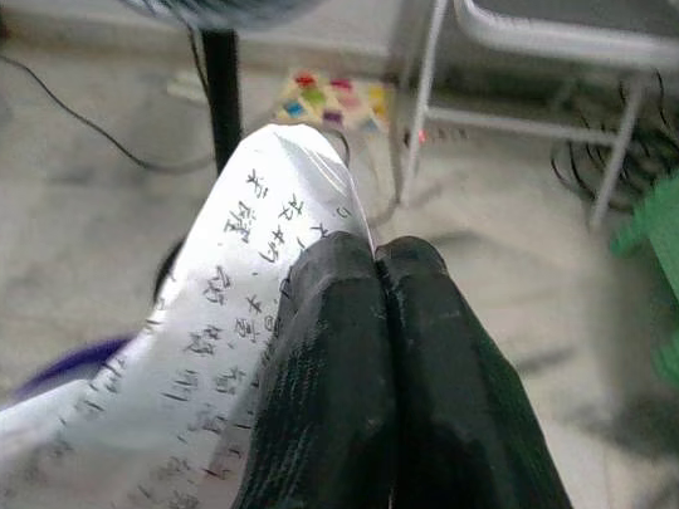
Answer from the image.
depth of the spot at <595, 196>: 41.5 inches
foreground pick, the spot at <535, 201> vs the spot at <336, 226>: the spot at <336, 226>
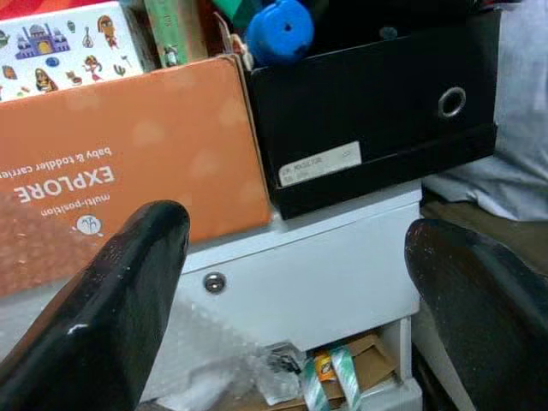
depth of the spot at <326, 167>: 12.2 inches
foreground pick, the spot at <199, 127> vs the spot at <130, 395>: the spot at <130, 395>
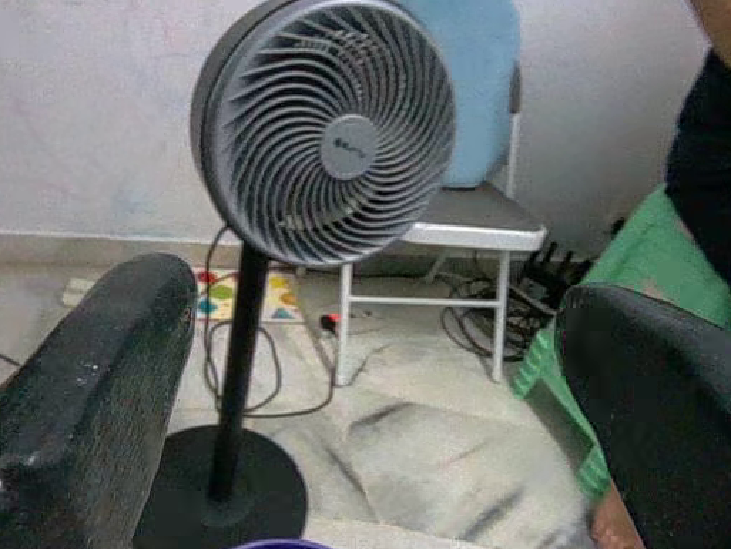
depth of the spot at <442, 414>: 47.9 inches
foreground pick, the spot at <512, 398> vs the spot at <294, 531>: the spot at <294, 531>
